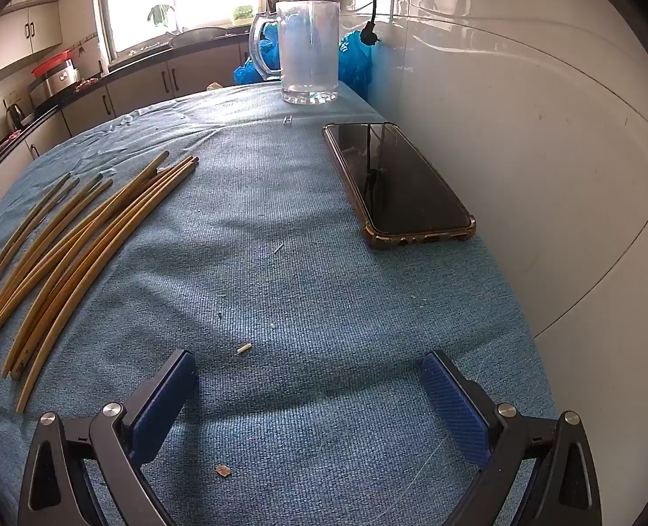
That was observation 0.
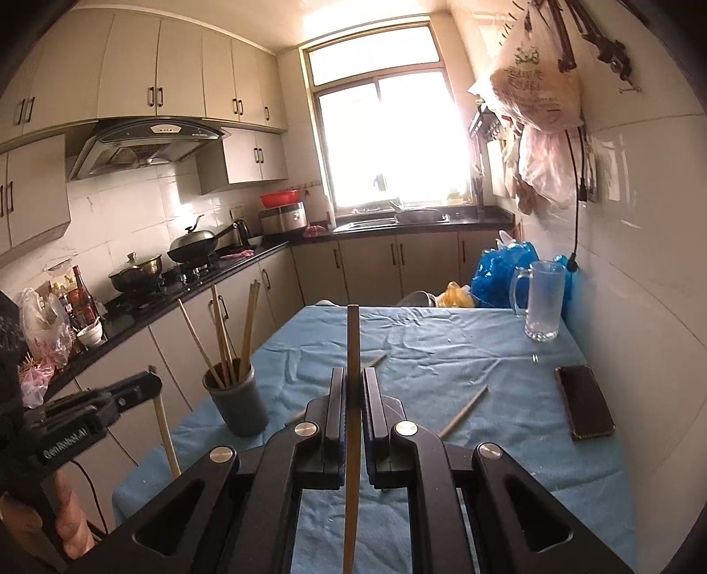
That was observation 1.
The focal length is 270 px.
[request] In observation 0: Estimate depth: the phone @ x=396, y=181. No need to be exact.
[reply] 18 cm
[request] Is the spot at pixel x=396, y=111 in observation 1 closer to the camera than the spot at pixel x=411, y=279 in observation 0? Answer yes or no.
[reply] no
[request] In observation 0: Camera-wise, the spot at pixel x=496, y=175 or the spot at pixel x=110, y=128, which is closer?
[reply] the spot at pixel x=496, y=175
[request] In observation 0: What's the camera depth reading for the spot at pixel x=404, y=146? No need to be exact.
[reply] 22 cm
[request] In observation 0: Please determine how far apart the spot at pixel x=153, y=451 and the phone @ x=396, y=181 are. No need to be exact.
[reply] 20 cm
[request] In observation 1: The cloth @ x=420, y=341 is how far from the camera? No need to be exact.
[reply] 55 cm
